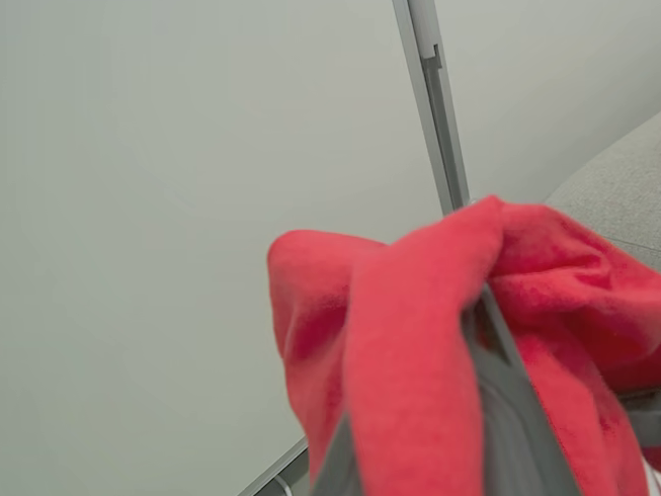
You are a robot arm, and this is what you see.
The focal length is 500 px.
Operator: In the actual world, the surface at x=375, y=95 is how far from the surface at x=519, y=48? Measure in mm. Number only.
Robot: 325
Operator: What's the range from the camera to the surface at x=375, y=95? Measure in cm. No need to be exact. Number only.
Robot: 68
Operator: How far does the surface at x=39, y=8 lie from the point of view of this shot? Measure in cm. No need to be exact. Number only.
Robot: 48
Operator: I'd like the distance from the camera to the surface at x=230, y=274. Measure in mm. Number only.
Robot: 623
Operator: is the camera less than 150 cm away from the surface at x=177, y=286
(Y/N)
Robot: Y
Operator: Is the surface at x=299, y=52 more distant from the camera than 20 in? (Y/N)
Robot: Y
